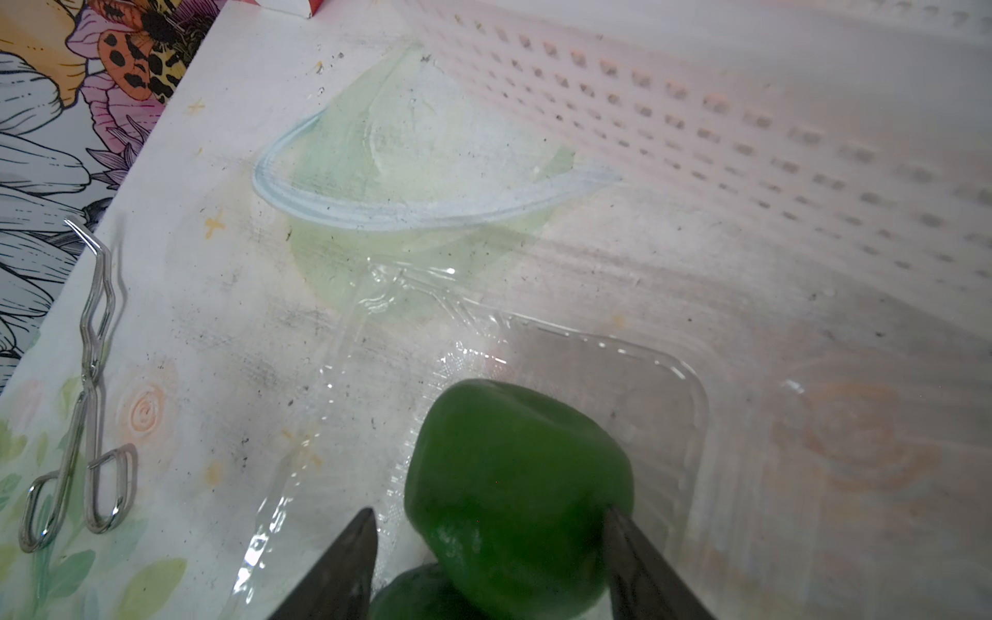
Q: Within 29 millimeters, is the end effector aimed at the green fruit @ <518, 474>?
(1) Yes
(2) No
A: (1) Yes
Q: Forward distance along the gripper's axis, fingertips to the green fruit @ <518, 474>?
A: 6 millimeters
